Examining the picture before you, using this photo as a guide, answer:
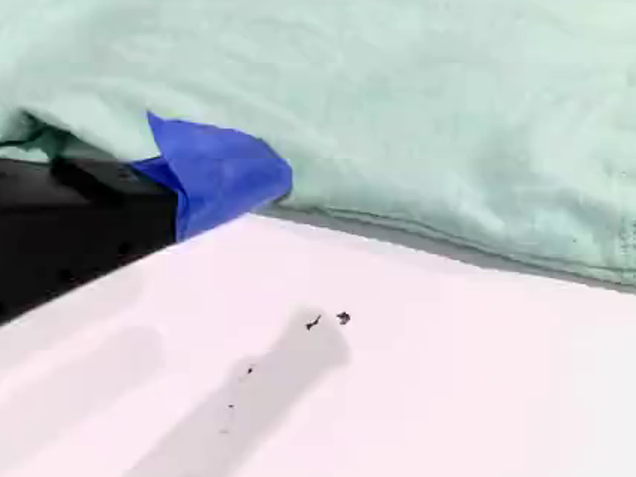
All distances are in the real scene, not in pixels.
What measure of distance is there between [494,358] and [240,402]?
0.049m

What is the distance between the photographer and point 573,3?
0.696ft

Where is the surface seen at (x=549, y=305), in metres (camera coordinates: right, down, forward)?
(0.048, 0.015, 0.133)

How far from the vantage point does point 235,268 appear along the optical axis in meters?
0.148

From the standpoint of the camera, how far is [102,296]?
146mm

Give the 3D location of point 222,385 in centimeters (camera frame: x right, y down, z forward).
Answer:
(-1.8, 3.1, 12.7)

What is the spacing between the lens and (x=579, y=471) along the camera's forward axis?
0.110 m

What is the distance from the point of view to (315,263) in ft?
0.481

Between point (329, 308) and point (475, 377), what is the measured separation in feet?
0.109

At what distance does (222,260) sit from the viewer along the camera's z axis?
15.0cm

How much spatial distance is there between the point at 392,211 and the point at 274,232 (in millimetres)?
30

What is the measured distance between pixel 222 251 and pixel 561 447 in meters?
0.083

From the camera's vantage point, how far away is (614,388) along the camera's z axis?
0.119 meters

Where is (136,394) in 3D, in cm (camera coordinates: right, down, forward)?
(-3.4, 3.2, 12.8)

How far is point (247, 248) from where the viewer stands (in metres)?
0.151

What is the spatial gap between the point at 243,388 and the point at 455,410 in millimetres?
40

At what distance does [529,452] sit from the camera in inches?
4.45
